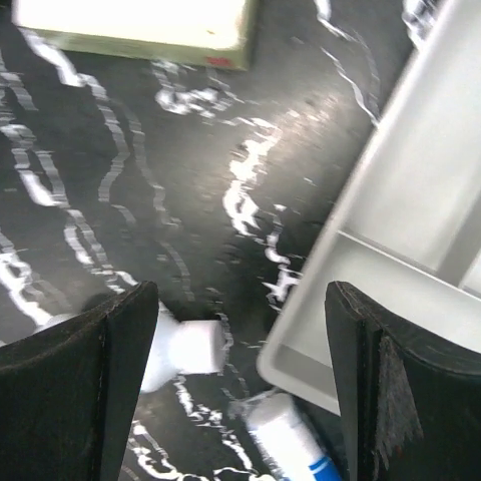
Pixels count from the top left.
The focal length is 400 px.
How far away is the bottle near x=285, y=440 from the hand's fingertips? Roughly is fine.
Right now, the bottle near x=285, y=440 is 12 cm from the gripper tips.

